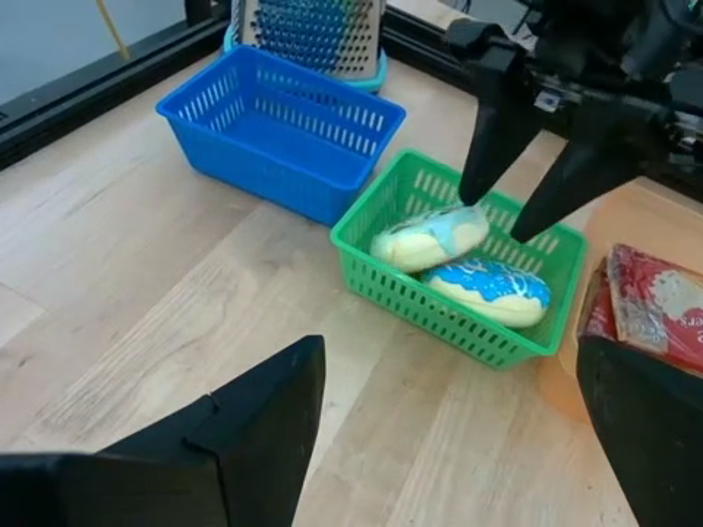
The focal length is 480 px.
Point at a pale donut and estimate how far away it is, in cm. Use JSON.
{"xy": [429, 239], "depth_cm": 29.4}
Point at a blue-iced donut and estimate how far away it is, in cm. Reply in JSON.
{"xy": [486, 290], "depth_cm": 28.5}
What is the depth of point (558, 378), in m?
0.287
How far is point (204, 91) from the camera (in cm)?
36.0
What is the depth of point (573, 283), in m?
0.301
